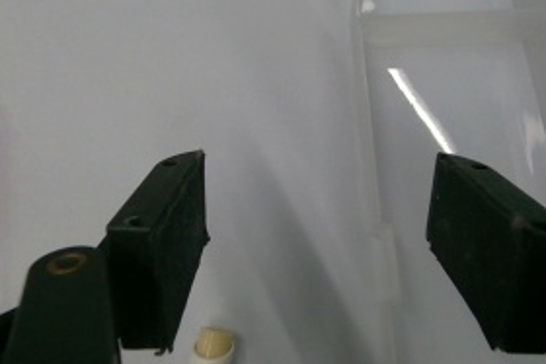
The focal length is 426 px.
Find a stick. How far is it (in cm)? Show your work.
Position in the image: (213, 355)
Edge pixels: (193, 352), (230, 362)
Size in the image = sqrt((230 - 193)**2 + (362 - 352)**2) = 38 px
True size ~ 1.2 cm
Depth = focal length * true size / size in the image = 426 * 1.2 / 38 = 13.5 cm
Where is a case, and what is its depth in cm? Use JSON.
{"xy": [459, 111], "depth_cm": 15.7}
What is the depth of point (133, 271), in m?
0.069
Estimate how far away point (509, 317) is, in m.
0.071
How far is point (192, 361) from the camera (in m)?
0.129
